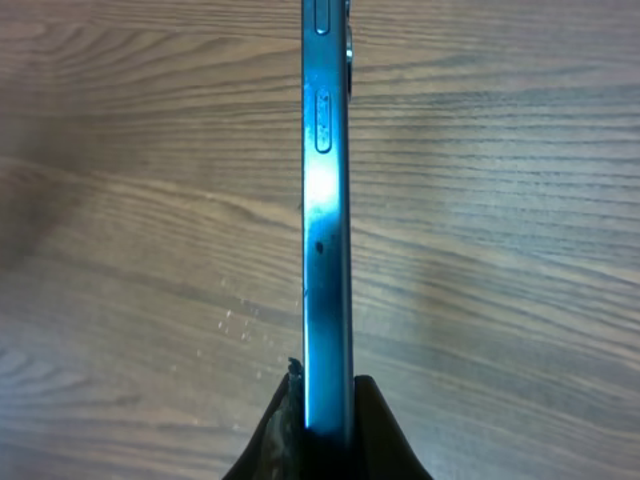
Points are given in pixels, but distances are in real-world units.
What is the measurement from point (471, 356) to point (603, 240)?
10.5 cm

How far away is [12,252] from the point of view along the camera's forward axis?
0.389m

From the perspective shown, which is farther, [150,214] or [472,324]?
[150,214]

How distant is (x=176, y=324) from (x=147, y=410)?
0.230ft

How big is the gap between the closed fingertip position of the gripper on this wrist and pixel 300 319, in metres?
0.210

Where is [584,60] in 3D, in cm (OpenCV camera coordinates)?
(16.4, -11.1, 25.6)

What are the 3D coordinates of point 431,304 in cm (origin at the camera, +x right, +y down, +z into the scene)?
(7.2, 4.2, 27.6)

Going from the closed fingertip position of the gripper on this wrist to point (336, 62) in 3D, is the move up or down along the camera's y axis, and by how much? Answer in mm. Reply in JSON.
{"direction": "up", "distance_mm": 68}

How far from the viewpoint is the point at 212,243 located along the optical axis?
1.076 feet

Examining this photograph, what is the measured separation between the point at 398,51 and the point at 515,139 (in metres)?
0.100

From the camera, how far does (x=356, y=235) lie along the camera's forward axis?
0.964ft

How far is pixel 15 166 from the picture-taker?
394 mm

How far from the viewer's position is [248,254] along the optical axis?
31.8 centimetres

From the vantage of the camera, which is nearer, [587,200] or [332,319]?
[332,319]

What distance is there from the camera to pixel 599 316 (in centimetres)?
24.6

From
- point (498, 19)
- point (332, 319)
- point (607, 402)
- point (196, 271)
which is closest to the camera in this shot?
point (332, 319)

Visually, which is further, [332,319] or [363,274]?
[363,274]

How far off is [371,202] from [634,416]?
0.201 metres

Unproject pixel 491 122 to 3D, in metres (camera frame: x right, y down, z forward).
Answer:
(0.110, -0.076, 0.271)

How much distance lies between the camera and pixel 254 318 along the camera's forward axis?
314 millimetres

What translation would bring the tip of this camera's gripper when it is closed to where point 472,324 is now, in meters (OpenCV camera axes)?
(0.091, 0.019, 0.173)

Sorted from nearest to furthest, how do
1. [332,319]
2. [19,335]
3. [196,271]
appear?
[332,319] → [196,271] → [19,335]

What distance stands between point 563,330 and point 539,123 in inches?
5.03

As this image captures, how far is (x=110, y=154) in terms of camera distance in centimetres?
36.3

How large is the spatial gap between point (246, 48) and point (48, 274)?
0.249 meters

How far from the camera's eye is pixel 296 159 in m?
0.311

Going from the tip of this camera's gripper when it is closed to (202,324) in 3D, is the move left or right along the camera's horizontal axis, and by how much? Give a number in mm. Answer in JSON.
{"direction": "left", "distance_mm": 92}
